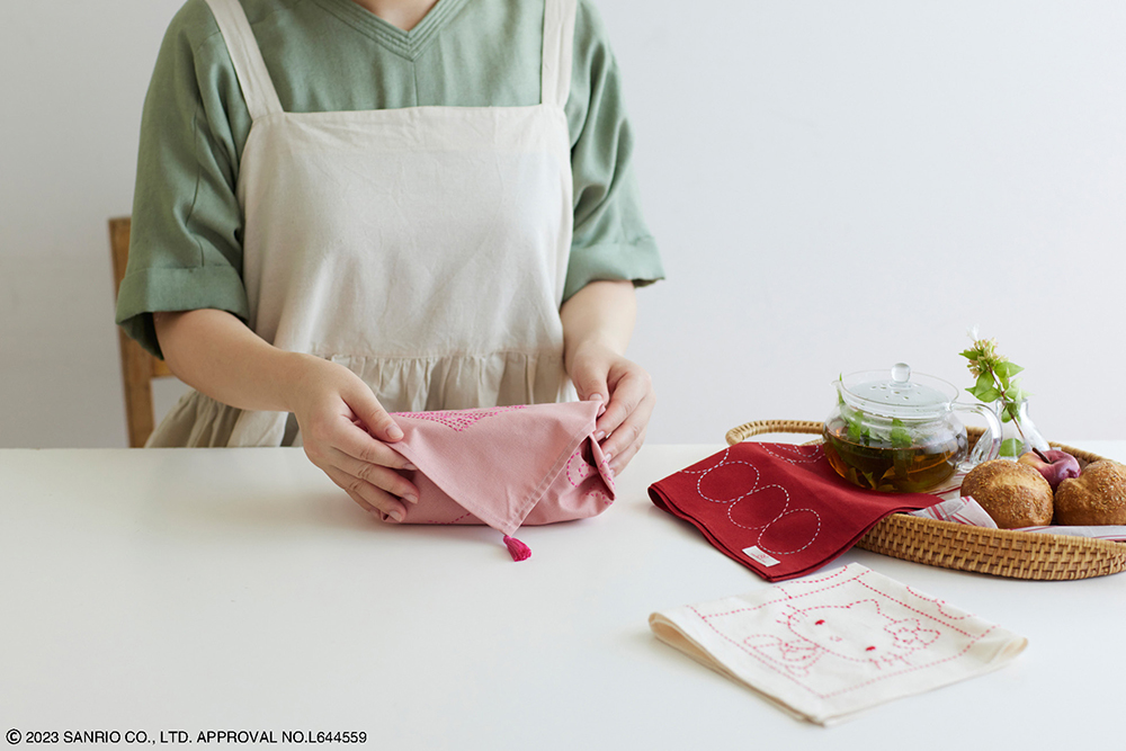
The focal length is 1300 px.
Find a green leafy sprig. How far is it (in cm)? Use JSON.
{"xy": [995, 378], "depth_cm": 122.1}
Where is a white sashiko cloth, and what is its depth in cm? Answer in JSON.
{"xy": [838, 642], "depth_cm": 99.1}
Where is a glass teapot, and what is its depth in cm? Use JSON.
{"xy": [902, 430], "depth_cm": 120.3}
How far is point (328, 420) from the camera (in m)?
1.165
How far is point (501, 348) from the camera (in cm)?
159.3
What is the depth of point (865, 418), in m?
1.210
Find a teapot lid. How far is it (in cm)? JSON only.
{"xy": [897, 392], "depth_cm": 123.2}
